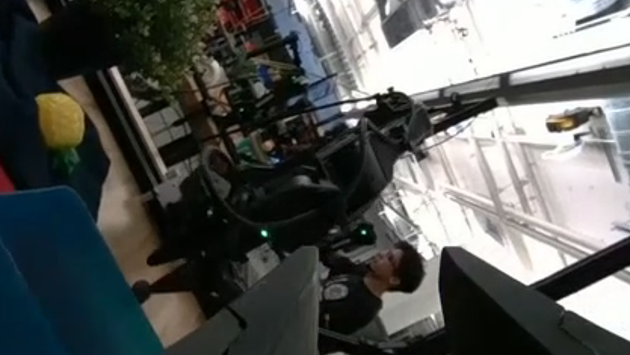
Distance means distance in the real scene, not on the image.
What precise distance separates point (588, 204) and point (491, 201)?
1032mm

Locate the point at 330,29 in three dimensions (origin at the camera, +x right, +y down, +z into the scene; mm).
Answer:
(158, -1471, 4903)

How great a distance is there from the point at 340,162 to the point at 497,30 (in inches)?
132.29

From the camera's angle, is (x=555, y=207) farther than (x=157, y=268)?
Yes

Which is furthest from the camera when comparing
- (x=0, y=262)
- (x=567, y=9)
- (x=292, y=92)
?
(x=567, y=9)

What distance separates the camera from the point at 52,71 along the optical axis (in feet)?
1.987

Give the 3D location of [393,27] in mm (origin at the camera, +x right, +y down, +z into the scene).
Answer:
(771, -1456, 4763)

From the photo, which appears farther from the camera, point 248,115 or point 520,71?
point 520,71

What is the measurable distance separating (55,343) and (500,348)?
10.49 inches

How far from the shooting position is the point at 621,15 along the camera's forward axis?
7.630 ft

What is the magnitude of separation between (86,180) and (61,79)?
158mm

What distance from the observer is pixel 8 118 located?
0.427 meters

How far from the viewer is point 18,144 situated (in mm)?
437

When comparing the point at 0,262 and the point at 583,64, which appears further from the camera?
the point at 583,64

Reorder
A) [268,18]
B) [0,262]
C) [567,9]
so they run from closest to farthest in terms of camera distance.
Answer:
1. [0,262]
2. [567,9]
3. [268,18]

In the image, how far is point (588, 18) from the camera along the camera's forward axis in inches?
99.45

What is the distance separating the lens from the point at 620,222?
11.103 feet

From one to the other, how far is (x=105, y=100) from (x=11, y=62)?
0.271 meters

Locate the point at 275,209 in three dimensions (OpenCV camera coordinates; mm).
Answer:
(-43, 36, 551)

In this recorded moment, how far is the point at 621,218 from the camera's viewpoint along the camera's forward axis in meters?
3.348

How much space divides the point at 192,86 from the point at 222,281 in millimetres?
1306

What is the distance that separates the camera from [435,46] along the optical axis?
430.6cm

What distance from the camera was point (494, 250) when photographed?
4783 millimetres
